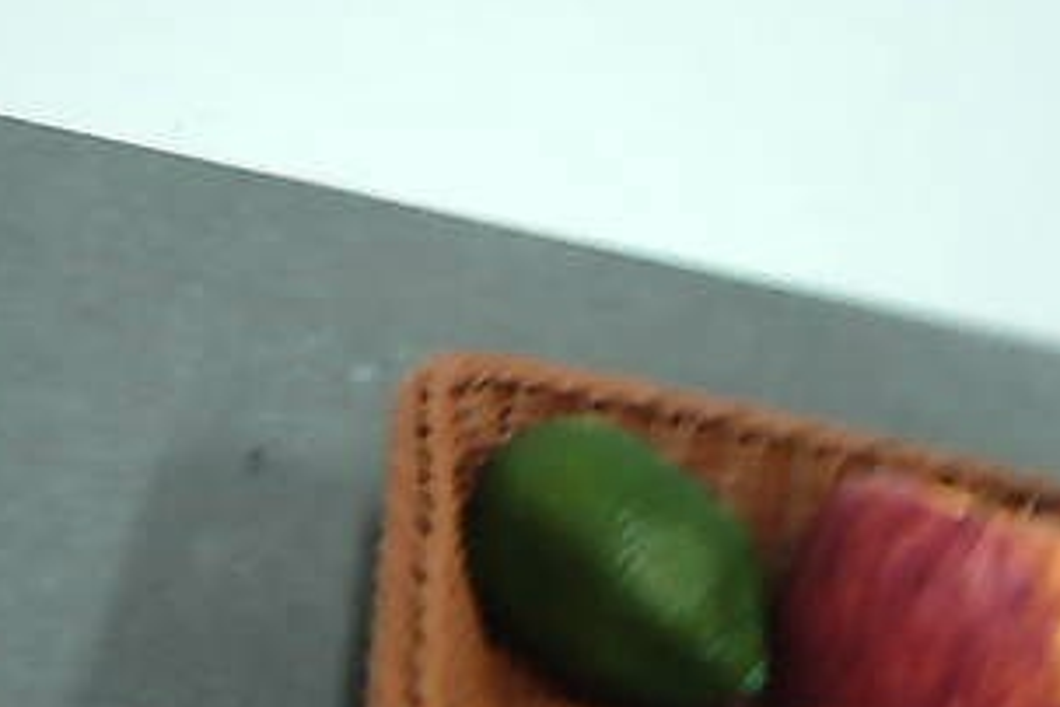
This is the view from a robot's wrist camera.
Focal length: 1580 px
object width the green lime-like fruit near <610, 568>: 2.3 in
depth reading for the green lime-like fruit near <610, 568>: 14.3 in
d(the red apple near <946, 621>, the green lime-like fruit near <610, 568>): 2.9 in
